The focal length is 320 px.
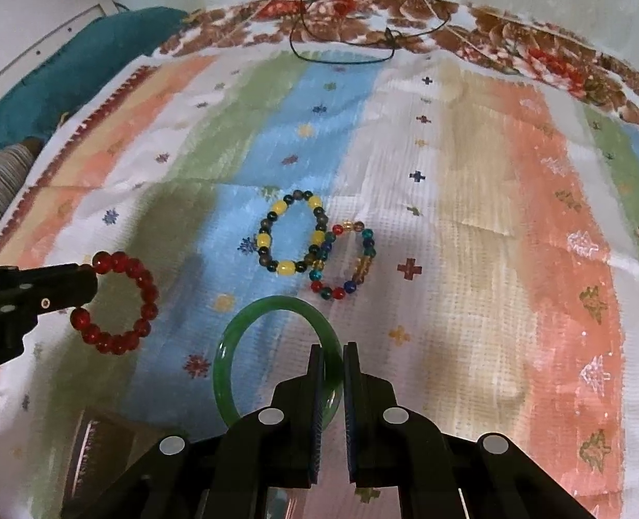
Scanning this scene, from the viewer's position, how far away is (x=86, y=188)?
14.40 inches

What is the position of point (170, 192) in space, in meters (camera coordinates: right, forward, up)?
(-0.170, 0.331, 0.078)

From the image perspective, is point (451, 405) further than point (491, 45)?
No

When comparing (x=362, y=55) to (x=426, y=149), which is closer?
(x=426, y=149)

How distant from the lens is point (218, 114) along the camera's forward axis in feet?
1.36

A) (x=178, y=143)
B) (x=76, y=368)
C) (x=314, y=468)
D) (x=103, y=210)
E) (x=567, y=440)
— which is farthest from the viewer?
(x=178, y=143)

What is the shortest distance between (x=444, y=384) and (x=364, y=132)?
0.942 ft

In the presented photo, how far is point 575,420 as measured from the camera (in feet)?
0.54

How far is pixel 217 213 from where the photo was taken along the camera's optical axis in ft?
1.00

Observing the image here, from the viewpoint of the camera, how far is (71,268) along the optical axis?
5.37 inches

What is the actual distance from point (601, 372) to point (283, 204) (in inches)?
13.18

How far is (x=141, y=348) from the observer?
231 millimetres

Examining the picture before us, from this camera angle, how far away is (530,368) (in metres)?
0.19

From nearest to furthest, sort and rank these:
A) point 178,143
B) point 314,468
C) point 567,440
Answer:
point 314,468 < point 567,440 < point 178,143

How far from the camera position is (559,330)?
20.5 centimetres

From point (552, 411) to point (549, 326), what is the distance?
0.07 metres

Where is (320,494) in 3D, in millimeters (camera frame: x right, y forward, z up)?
(-1, 165, -151)

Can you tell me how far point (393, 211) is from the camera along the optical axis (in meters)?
0.28

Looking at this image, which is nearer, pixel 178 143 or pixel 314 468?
pixel 314 468

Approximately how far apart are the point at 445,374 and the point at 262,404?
5.13 inches

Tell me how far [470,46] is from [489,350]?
62.0 centimetres

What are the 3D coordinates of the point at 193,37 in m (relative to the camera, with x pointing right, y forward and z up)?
(-0.339, 0.642, 0.588)

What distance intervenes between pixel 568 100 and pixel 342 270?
56.9 cm
